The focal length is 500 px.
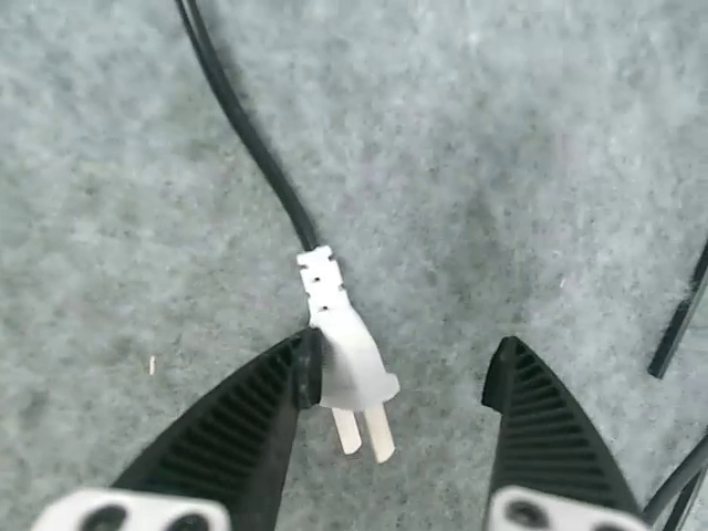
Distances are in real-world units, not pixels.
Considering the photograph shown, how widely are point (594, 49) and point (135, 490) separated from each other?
14.4 centimetres

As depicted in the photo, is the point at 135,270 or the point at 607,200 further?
the point at 607,200

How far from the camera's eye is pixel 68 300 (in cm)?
10.9

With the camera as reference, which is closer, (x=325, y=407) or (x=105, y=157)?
(x=105, y=157)

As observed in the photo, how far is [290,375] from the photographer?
0.358 ft

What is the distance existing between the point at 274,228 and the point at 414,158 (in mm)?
39

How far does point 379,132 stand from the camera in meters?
0.121

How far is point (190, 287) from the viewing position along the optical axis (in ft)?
0.382

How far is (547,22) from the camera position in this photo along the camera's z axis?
0.127 m

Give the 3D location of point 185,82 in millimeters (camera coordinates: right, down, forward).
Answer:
(-38, -39, 106)

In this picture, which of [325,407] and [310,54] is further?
[325,407]

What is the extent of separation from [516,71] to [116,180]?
99 mm

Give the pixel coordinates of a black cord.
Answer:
(249, 139)

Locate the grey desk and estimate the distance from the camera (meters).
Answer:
(531, 133), 0.133 meters

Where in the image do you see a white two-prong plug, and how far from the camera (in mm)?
[346,352], 130 mm

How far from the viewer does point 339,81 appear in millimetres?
115

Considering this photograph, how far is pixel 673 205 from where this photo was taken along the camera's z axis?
155 millimetres

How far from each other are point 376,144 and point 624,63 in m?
0.075

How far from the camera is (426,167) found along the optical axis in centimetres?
12.6

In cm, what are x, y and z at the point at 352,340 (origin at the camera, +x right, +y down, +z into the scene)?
(-0.3, 1.9, 13.0)
